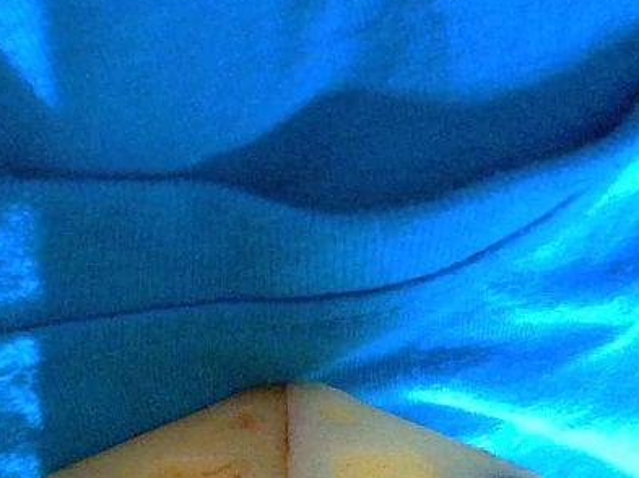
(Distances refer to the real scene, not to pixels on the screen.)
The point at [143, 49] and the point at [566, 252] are 7 cm apart.
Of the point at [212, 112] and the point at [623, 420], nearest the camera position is the point at [212, 112].
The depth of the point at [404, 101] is 8 cm.
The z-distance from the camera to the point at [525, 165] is 9 cm.
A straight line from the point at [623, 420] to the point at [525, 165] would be 5 cm long.
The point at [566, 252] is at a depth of 9 cm.
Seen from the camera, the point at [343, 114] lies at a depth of 8 cm.
